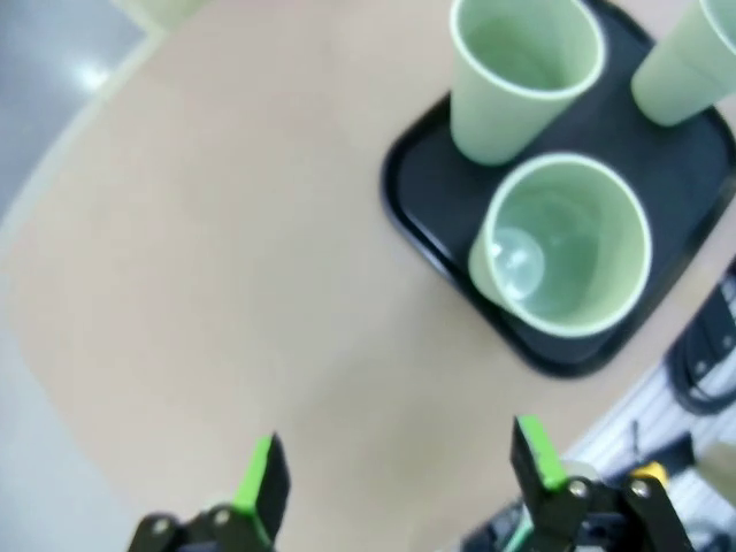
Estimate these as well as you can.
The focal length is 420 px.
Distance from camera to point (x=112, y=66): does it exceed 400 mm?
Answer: Yes
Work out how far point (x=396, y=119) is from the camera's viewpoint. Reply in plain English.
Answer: The distance between the lens and point (x=396, y=119) is 348 mm.
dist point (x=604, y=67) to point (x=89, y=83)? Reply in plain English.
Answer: Point (x=604, y=67) and point (x=89, y=83) are 1131 mm apart.
